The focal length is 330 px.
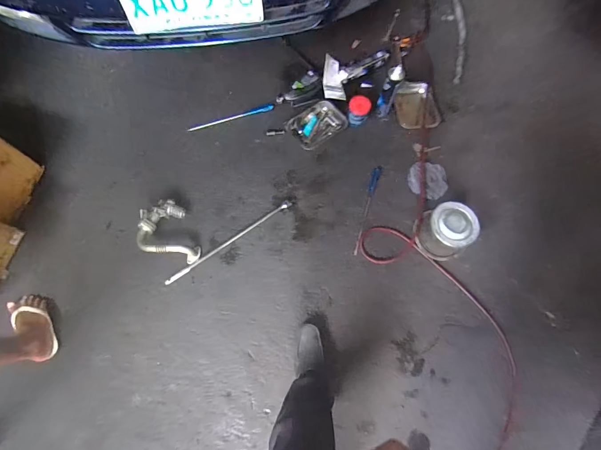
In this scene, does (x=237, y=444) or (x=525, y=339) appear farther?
(x=525, y=339)

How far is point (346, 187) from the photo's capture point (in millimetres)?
1412

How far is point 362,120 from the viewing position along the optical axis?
145.6cm

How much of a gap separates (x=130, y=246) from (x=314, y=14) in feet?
3.503

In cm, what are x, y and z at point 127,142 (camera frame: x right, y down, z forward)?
(-76.7, -36.7, 147.9)

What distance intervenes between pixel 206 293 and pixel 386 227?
2.457 ft

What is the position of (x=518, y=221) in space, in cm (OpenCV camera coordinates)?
(89.9, -1.6, 137.9)

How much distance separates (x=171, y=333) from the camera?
1.219m

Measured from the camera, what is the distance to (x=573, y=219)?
47.73 inches

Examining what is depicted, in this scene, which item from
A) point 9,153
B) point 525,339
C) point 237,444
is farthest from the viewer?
point 525,339

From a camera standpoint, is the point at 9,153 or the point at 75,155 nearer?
the point at 9,153

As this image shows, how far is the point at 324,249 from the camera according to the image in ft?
4.344

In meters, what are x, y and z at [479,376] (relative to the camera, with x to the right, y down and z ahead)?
(0.634, 0.537, 1.182)

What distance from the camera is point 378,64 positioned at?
1.560 meters

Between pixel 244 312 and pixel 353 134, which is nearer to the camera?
pixel 244 312

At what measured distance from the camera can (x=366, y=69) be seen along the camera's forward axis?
1.560 metres

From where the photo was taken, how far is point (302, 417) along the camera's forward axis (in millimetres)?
921

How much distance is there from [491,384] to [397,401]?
0.344m

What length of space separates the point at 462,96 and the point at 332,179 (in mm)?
797

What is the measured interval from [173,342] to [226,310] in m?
0.219

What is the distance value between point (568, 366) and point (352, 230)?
0.984 m

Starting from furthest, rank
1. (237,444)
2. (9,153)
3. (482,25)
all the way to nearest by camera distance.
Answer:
(482,25), (9,153), (237,444)

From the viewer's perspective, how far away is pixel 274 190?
1.395 meters
